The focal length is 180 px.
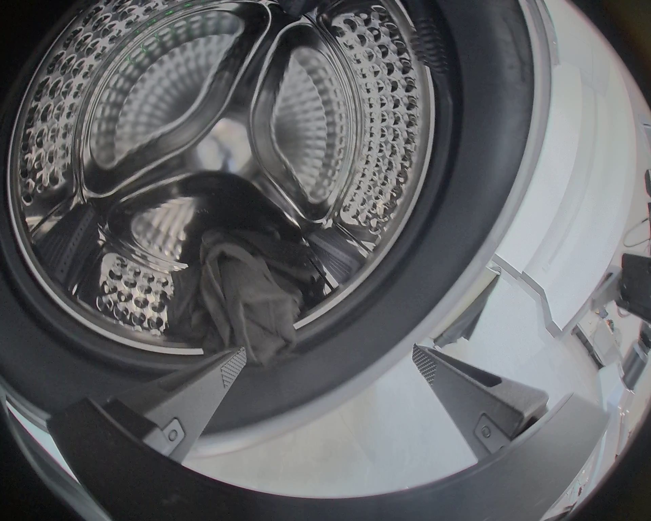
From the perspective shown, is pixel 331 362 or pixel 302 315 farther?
pixel 302 315

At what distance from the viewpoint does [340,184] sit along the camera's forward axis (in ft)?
1.161

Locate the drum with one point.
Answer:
[170,122]

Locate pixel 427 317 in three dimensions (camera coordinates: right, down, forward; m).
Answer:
(0.089, 0.050, 0.136)

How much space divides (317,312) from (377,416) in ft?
1.342

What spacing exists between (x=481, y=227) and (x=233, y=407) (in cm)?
23.3

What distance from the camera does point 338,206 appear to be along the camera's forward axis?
377 mm

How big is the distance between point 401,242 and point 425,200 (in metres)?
0.046

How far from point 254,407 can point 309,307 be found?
116 mm

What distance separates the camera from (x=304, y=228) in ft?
1.241

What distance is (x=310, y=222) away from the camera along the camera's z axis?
374 mm

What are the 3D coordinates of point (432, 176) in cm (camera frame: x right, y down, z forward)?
(9.4, -7.3, 13.0)

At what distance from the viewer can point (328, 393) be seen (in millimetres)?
128

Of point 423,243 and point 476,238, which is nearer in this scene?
point 476,238

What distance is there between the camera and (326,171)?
33.5 cm

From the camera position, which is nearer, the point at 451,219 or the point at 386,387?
the point at 451,219

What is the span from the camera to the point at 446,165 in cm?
11.5

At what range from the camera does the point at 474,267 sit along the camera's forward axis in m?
0.116
